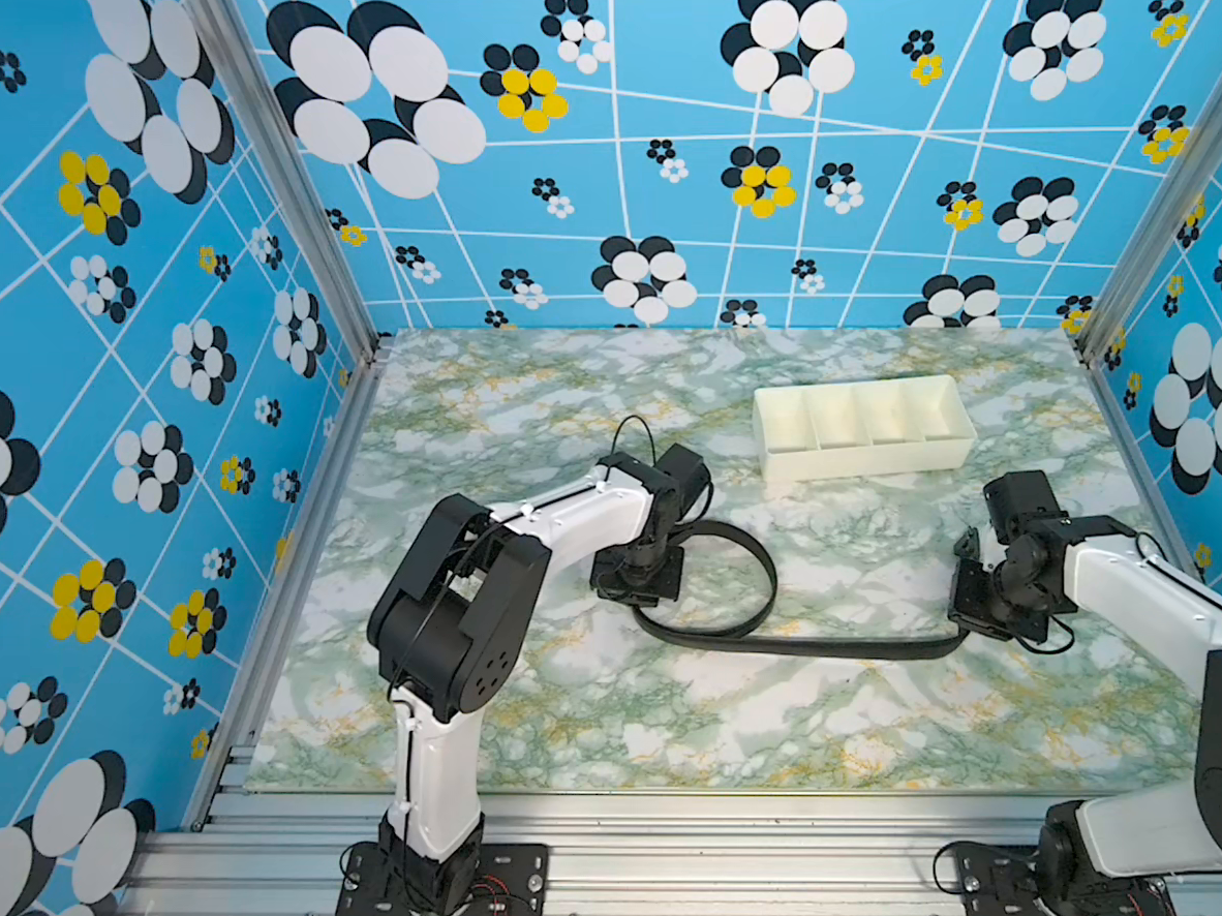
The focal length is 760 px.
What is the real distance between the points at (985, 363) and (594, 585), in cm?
73.3
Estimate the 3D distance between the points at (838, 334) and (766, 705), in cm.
62.6
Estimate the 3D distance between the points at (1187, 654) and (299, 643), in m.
0.910
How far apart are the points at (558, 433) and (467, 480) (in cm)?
14.4
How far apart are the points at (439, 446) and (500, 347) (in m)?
0.211
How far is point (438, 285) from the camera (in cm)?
119.2
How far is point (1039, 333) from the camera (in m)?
1.239
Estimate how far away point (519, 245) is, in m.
1.133
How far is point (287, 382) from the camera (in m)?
1.065
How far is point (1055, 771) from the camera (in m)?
0.824
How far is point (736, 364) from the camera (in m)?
1.210
